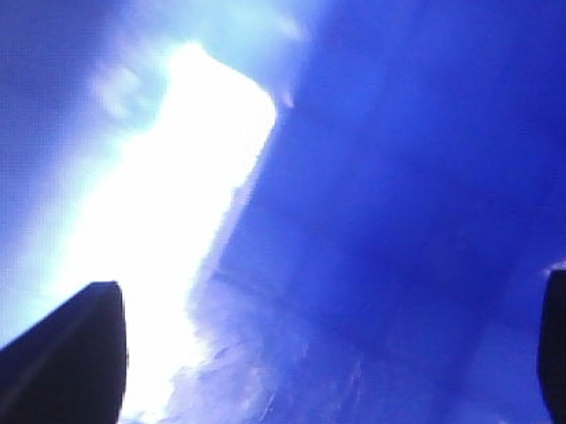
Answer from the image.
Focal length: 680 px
[INFO] closer to camera (the surface at x=91, y=397 vs the surface at x=13, y=224): surface at x=91, y=397
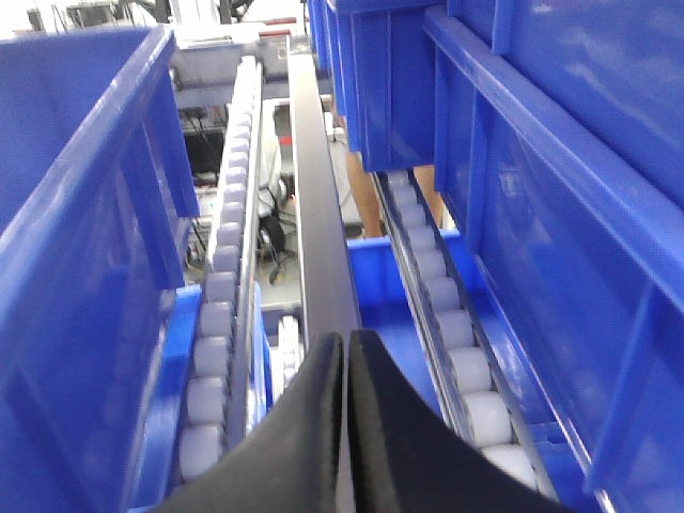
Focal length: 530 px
[INFO] closer to camera (the surface at x=183, y=437 vs the surface at x=348, y=437): surface at x=348, y=437
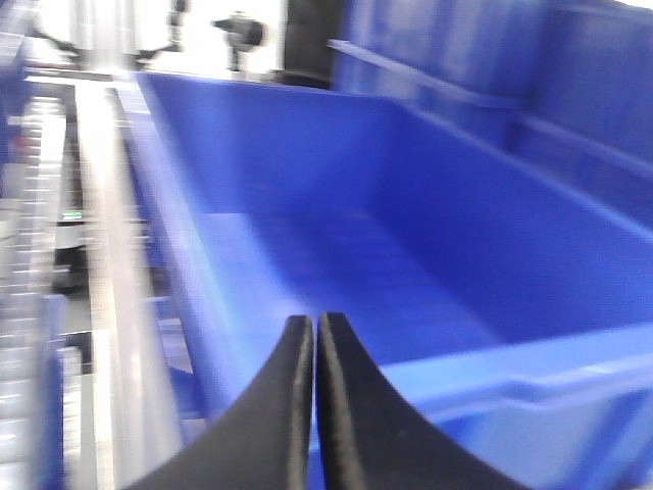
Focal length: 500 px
[INFO] closer to camera (the surface at x=199, y=449 vs the surface at x=356, y=243): surface at x=199, y=449
